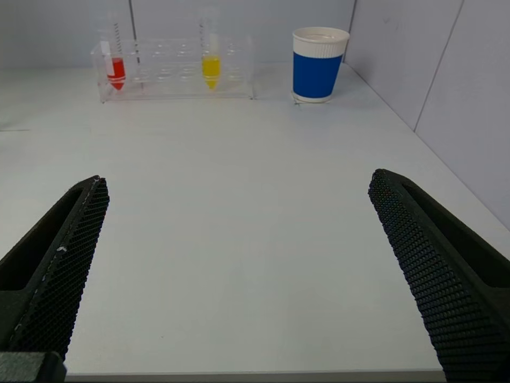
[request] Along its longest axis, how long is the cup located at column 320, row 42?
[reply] about 10.9 cm
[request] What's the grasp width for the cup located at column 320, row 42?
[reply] about 6.3 cm
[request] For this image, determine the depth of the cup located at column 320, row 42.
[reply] about 45.9 cm
